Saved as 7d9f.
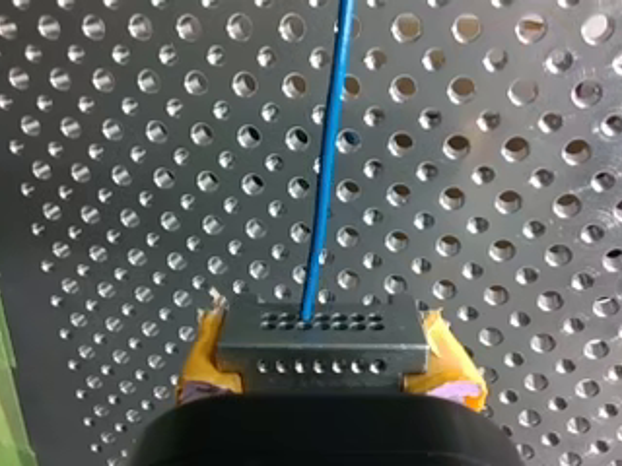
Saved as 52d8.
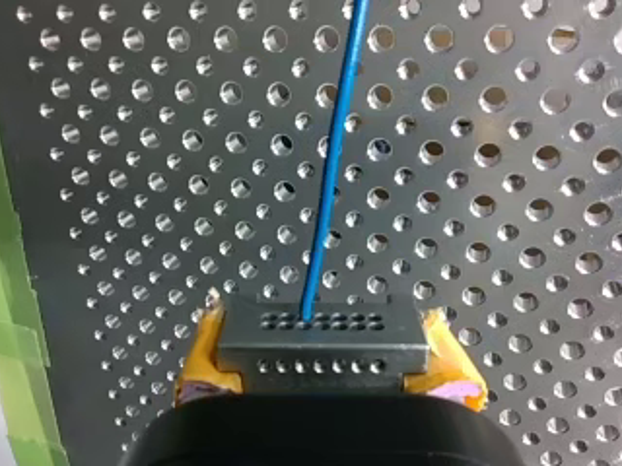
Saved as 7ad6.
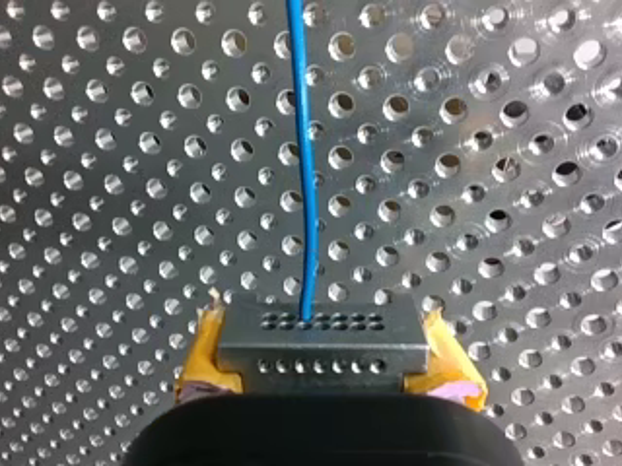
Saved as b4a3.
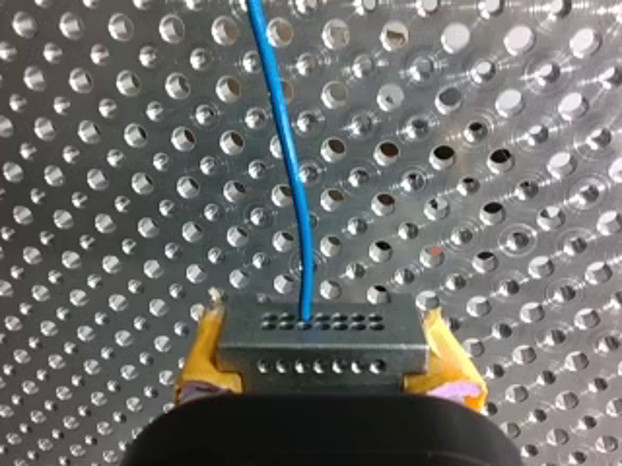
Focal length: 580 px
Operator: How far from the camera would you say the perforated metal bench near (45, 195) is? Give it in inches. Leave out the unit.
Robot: 10.1
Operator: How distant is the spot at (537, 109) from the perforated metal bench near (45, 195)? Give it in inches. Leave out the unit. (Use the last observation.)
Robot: 8.0
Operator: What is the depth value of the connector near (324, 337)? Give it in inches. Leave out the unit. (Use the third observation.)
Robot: 4.5
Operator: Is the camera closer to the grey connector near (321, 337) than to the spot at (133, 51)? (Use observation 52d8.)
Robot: yep
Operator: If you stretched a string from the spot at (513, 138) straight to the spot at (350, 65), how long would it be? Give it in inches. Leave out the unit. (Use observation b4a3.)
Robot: 2.5
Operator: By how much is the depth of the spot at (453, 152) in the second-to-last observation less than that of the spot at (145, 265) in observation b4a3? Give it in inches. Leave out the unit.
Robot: 1.9
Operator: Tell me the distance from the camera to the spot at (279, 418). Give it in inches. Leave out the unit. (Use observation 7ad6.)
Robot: 3.2
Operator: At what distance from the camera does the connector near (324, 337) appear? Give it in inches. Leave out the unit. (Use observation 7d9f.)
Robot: 4.4
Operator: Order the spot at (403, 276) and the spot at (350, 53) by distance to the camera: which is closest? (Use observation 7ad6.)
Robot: spot at (350, 53)
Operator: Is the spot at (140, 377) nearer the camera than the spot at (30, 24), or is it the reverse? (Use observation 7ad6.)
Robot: spot at (30, 24)
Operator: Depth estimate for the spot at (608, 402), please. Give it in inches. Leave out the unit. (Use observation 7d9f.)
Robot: 9.5
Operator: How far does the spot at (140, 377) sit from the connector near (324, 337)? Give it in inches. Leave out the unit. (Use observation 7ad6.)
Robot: 8.5
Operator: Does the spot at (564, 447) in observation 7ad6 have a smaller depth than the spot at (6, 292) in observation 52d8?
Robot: yep
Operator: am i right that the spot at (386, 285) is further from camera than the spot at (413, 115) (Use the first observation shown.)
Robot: yep
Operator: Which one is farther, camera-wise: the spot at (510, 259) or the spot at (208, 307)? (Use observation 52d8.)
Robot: spot at (208, 307)
